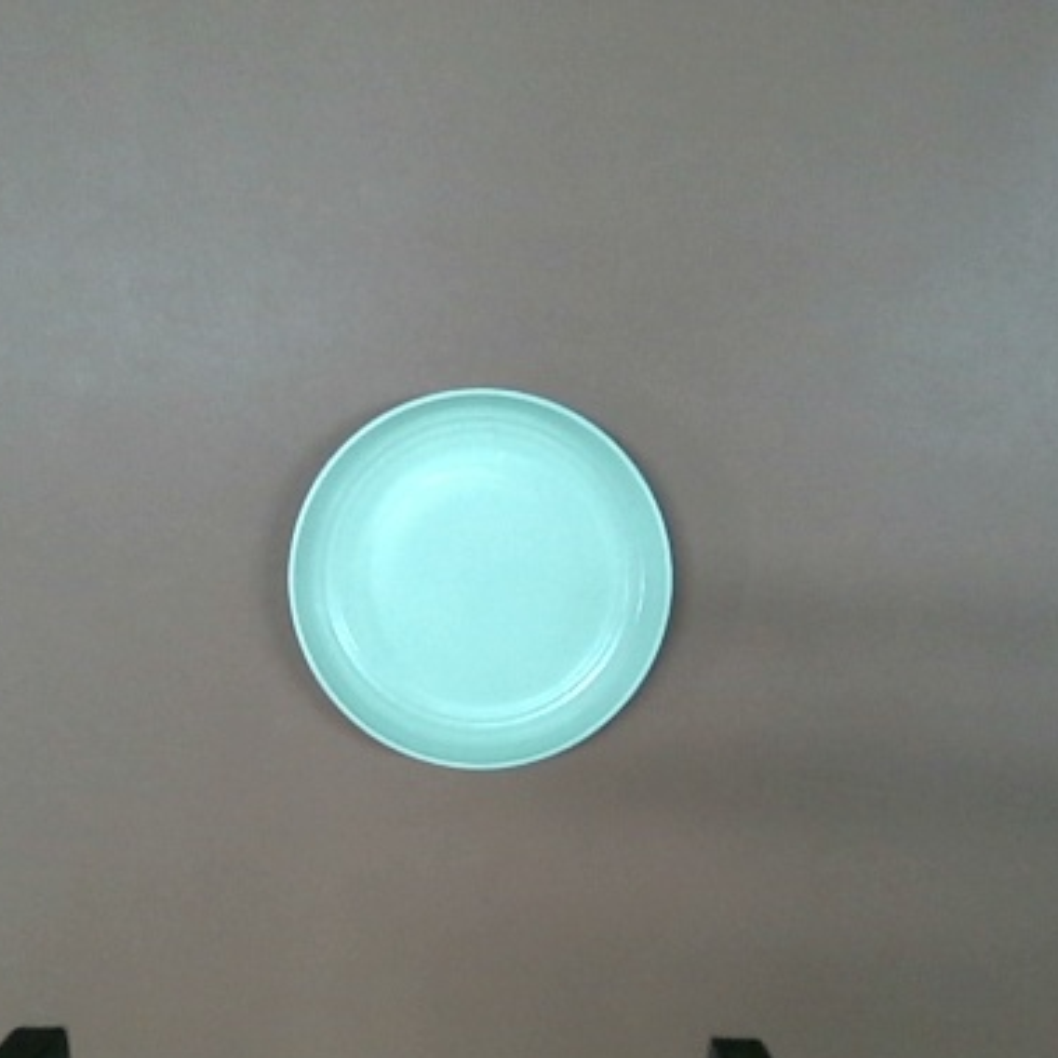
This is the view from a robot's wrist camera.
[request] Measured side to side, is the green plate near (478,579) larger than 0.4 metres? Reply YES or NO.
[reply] NO
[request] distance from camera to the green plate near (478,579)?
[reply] 585 millimetres
